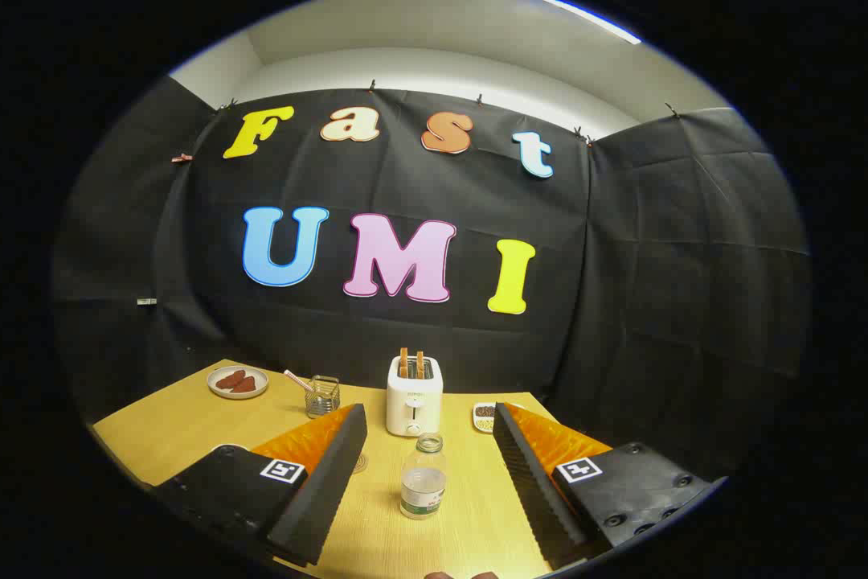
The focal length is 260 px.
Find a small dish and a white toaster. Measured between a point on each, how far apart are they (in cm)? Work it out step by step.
Small dish: at (484, 416), depth ≈ 62.0 cm
White toaster: at (414, 394), depth ≈ 50.3 cm
Gap in the image plane ≈ 21.6 cm
Depth gap = 62.0 - 50.3 = 11.7 cm
Total distance = √(gap in the image plane² + depth gap²) = √(21.6² + 11.7²) = 24.6 cm
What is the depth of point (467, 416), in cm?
64.6
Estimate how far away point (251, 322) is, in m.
0.768
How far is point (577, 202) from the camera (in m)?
0.936
